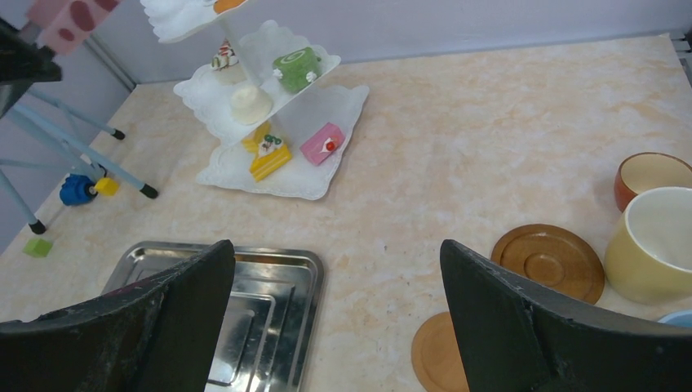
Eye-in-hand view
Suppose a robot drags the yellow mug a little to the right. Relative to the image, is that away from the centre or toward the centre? away from the centre
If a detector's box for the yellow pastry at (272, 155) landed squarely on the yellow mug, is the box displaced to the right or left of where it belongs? right
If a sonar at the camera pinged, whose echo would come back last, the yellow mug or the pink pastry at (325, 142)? the pink pastry
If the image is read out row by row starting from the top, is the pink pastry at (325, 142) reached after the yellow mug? no
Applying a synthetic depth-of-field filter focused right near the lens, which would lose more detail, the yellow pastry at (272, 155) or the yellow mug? the yellow pastry
